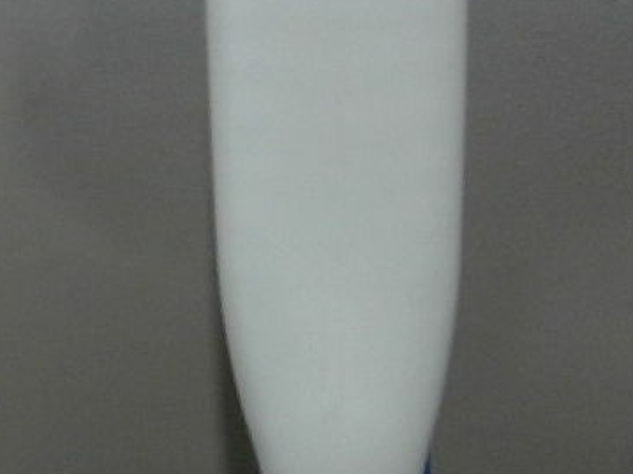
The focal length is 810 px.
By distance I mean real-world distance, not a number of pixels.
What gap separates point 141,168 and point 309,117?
7.02 inches

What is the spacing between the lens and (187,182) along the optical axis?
26.9 cm

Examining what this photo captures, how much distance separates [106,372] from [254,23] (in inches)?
8.18

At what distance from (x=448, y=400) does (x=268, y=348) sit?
177 millimetres

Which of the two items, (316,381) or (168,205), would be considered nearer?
(316,381)

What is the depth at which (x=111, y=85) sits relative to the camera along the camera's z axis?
265 mm

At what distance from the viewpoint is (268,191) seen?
0.10 m

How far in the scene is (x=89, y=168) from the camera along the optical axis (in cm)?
27.0

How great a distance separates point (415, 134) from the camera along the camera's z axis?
10.3 cm

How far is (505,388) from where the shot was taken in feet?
0.89

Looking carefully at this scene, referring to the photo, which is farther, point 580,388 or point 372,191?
point 580,388

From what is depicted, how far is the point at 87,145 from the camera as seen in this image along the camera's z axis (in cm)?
26.9

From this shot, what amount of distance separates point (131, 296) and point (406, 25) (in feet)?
0.65

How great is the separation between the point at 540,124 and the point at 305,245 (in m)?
0.17

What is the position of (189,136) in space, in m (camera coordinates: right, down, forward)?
(-0.042, -0.033, 0.266)

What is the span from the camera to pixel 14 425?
0.944 feet

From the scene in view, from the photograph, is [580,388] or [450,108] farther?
[580,388]

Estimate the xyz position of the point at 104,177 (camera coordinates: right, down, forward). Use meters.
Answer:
(-0.071, -0.020, 0.270)

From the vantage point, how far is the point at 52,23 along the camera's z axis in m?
0.26

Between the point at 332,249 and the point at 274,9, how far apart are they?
31 mm

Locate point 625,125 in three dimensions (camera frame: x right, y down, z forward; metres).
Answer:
(0.094, -0.034, 0.256)
